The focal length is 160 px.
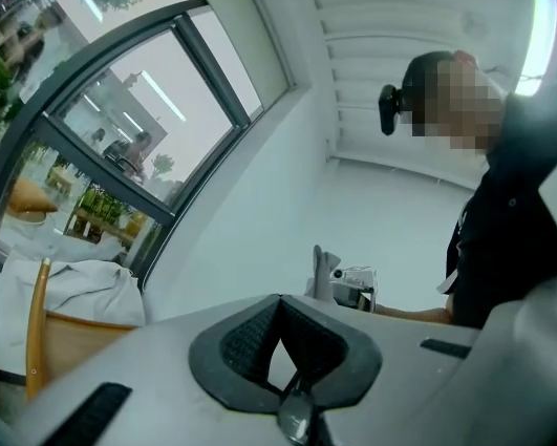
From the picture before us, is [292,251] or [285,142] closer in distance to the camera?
[285,142]

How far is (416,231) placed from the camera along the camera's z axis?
1.331 m

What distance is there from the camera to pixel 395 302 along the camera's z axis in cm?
115.4

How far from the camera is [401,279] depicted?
1217mm

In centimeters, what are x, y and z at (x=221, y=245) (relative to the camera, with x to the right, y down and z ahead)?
(-31.7, 12.5, 85.4)

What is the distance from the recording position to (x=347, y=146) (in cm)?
187.3

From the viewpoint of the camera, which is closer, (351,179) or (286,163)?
(286,163)

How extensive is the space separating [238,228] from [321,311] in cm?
89.8

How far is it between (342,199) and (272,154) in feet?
3.510

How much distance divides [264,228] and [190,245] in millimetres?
563

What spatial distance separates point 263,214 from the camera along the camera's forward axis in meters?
1.108

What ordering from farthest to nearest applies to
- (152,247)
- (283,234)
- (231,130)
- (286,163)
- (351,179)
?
(351,179) → (283,234) → (286,163) → (231,130) → (152,247)

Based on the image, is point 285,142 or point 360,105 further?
point 360,105

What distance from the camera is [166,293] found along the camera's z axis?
0.644 meters

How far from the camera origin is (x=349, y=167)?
186.8cm

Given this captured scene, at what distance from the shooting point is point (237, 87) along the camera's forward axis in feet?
2.833

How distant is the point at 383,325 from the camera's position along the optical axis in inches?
2.41

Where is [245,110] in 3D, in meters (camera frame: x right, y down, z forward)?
(-0.236, -0.825, 1.001)

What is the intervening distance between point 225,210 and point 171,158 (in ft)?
1.421

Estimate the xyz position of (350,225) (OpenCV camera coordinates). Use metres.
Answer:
(0.754, 0.024, 1.573)

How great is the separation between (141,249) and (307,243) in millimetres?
1431

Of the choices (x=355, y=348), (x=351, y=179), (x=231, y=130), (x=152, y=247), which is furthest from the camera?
(x=351, y=179)

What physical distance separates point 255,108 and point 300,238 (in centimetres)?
128.4
